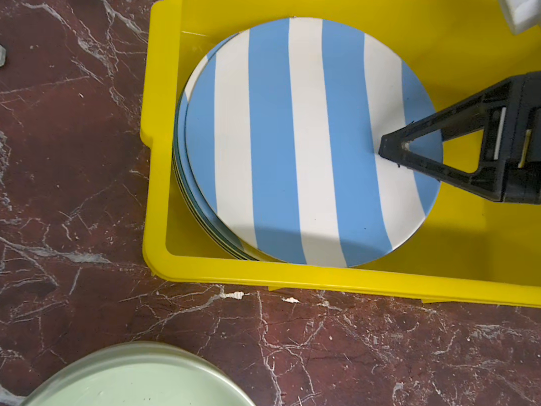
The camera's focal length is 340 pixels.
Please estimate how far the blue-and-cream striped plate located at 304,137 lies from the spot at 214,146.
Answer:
7.4 cm.
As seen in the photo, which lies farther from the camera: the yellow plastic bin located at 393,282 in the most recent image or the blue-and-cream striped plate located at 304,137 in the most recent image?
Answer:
The blue-and-cream striped plate.
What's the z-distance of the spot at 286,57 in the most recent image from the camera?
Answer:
30.1 cm.
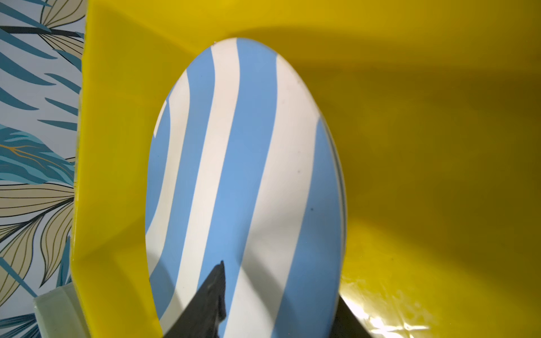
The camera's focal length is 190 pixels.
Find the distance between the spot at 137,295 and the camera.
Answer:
17.1 cm.
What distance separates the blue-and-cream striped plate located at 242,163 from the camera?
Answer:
10.5 cm.
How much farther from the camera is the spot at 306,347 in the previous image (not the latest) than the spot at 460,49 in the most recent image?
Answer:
21.5 cm.
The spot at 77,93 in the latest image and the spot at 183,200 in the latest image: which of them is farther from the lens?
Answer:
The spot at 77,93 in the latest image.
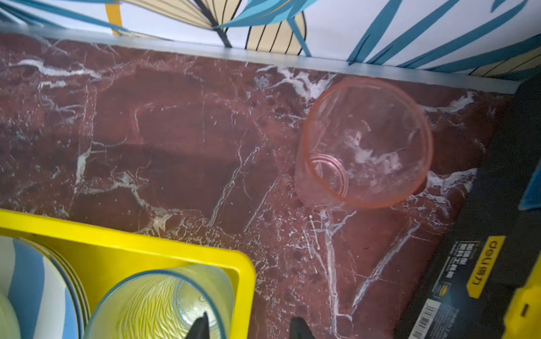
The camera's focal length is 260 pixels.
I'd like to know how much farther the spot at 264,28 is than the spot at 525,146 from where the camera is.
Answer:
7.2 cm.
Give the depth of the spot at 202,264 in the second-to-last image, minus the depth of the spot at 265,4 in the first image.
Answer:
-18.8 cm.
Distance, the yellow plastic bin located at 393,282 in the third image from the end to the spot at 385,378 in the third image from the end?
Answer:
13.9 cm.
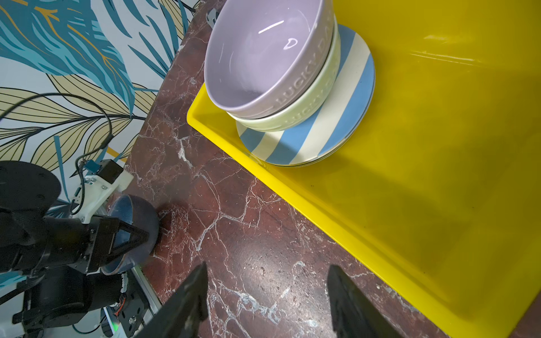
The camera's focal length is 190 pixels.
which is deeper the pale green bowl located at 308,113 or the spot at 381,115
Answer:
The spot at 381,115.
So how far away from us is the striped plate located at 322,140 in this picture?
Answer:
23.5 cm.
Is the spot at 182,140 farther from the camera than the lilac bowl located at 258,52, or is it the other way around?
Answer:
The spot at 182,140.
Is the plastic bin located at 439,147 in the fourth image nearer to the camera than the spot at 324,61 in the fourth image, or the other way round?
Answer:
The spot at 324,61 in the fourth image.
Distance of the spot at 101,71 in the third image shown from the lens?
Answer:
33.6 cm.
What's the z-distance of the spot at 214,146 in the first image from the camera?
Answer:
26.0 cm.
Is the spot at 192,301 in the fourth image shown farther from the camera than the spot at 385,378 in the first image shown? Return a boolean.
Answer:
False
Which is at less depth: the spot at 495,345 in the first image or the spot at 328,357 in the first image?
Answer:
The spot at 328,357 in the first image.
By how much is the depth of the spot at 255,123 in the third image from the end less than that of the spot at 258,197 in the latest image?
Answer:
21.8 cm.
